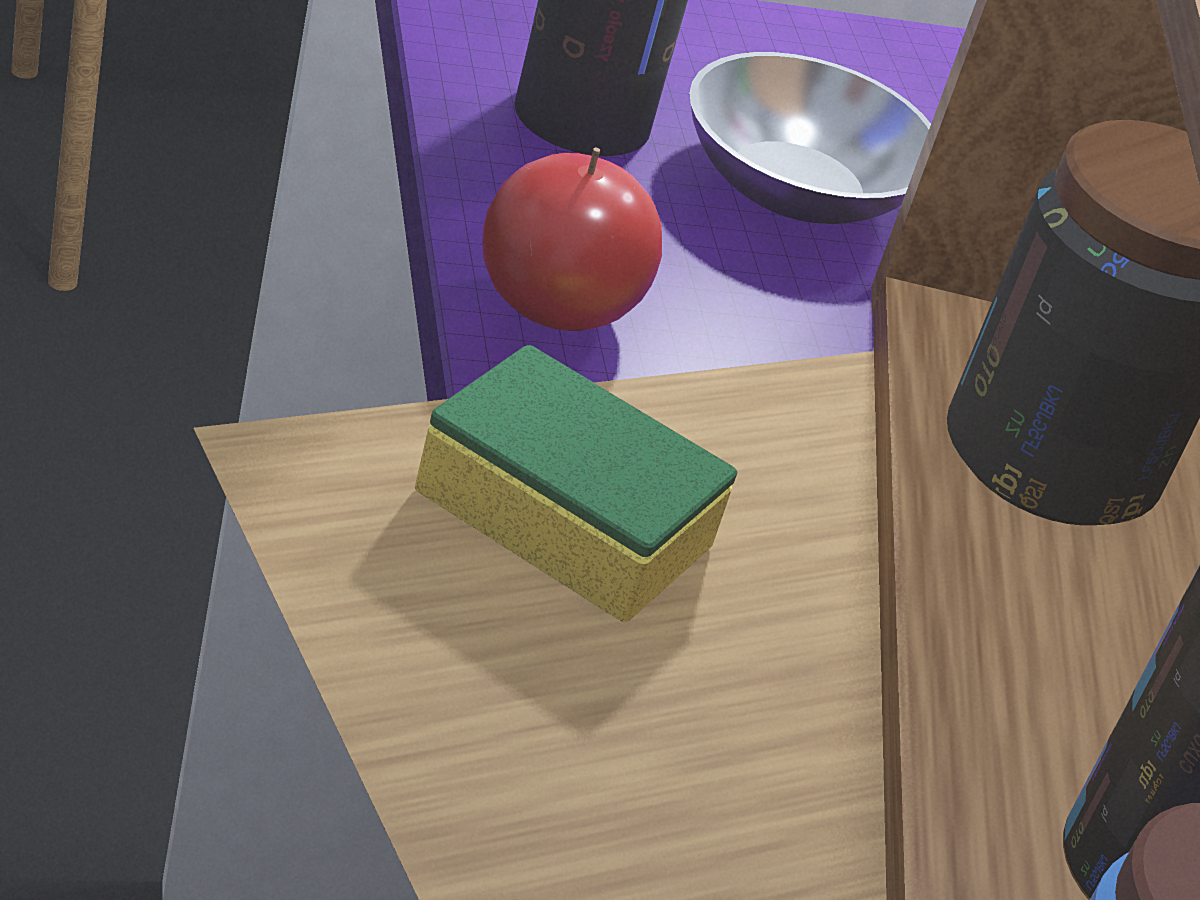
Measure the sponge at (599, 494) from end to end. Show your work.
Physical span ~ 9.9 cm
Endpoints: (449, 399), (698, 557)
Span in pixels = sqrt((698 - 449)**2 + (557 - 399)**2) = 295 px
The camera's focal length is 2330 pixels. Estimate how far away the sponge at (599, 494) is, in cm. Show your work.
Distance = focal length * physical span / span in pixels = 2330 * 9.9 / 295 = 78.2 cm
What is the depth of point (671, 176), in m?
0.978
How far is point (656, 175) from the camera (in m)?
0.976
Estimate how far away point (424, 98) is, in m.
0.981
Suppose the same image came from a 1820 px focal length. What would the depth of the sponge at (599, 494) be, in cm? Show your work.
Distance = focal length * physical span / span in pixels = 1820 * 9.9 / 295 = 61.1 cm
